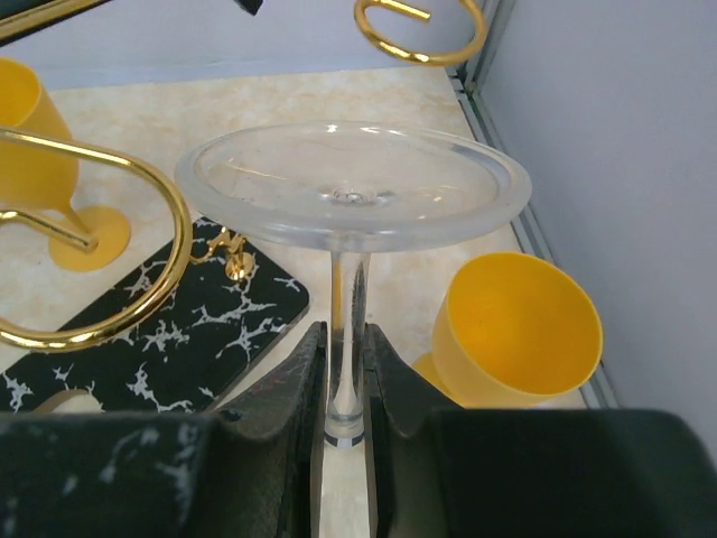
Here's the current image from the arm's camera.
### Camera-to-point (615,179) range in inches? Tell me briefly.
The depth is 15.7 in.

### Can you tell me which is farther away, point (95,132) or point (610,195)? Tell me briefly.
Point (95,132) lies farther out.

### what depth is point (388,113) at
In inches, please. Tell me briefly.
It's 21.1 in away.

